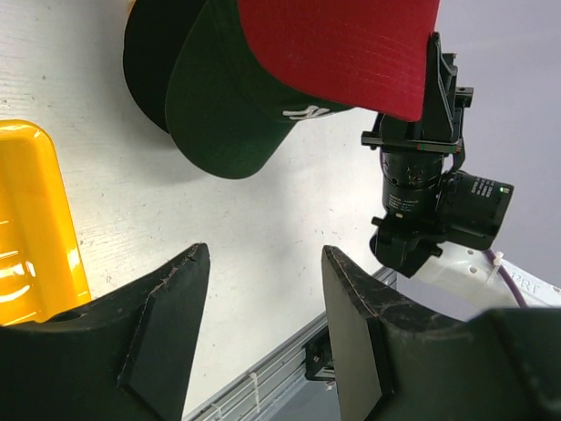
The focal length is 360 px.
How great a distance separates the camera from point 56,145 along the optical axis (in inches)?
11.44

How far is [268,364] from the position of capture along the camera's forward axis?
54.8 centimetres

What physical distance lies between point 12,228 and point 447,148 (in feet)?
1.138

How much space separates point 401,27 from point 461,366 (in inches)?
7.96

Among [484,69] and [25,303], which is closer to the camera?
[25,303]

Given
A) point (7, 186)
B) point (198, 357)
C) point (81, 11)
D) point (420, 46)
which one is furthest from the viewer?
point (198, 357)

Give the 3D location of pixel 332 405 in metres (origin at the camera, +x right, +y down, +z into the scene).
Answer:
(0.109, 0.403, 0.733)

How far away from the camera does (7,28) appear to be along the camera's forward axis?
10.18 inches

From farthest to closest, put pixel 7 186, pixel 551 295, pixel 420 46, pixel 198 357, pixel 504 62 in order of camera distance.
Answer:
pixel 504 62 → pixel 198 357 → pixel 551 295 → pixel 7 186 → pixel 420 46

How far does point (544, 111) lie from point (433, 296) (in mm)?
466

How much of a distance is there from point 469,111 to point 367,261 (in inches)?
14.91

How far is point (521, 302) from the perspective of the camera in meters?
0.371

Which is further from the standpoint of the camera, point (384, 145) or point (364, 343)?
point (384, 145)

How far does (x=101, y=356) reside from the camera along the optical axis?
0.196ft

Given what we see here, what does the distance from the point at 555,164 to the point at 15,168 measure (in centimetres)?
82.6

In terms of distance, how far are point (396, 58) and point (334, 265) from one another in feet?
0.471

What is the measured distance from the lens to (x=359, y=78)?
194 mm

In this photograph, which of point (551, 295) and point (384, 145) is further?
point (551, 295)

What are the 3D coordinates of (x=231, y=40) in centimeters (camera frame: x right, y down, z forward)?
(-3.1, -10.9, 22.9)

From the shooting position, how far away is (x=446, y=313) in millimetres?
867

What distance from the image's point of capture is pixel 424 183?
34.7cm

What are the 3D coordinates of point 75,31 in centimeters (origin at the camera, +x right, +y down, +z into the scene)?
(-17.0, -14.8, 29.2)

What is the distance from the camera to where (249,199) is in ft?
1.567
